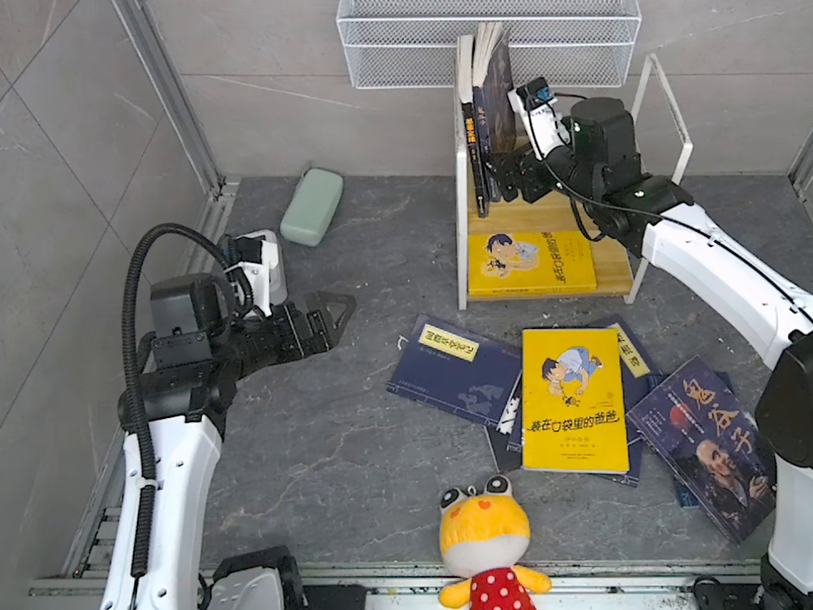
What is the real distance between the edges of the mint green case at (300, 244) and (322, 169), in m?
0.178
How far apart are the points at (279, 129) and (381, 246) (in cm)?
31.1
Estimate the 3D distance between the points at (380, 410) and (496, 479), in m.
0.212
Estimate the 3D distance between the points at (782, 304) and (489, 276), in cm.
55.0
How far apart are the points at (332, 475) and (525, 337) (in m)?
0.343
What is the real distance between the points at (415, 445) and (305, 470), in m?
0.157
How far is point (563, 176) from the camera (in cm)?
73.8
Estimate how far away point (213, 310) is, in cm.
60.7
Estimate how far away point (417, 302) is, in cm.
105.2
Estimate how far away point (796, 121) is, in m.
1.178
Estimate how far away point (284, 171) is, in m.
1.256
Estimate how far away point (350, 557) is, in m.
0.799
